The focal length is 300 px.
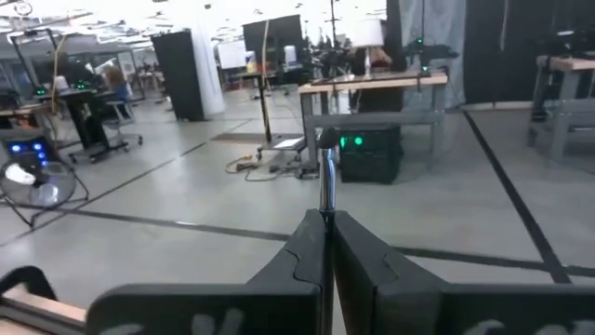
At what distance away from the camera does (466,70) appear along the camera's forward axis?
3.937 m

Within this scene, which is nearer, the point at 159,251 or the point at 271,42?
the point at 159,251

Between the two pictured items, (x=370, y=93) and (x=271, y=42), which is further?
(x=271, y=42)

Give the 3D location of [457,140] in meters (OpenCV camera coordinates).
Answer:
(1.758, -0.318, 3.310)

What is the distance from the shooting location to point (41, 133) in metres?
3.348

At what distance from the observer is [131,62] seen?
4.881 m

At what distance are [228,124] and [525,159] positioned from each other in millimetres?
4159

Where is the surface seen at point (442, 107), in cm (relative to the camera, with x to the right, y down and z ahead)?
(122.8, -52.4, 256.8)

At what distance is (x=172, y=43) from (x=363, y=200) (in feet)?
14.760

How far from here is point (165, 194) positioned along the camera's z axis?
2860 millimetres

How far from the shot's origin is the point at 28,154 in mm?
3036

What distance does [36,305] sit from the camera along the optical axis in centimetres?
42.9

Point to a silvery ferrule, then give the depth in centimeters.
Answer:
[326, 177], 10.6 centimeters

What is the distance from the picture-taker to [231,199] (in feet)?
8.625

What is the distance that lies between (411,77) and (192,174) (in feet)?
7.763

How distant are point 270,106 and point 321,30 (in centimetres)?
229.3

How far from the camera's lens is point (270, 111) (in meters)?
5.151

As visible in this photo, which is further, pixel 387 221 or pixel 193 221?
pixel 193 221
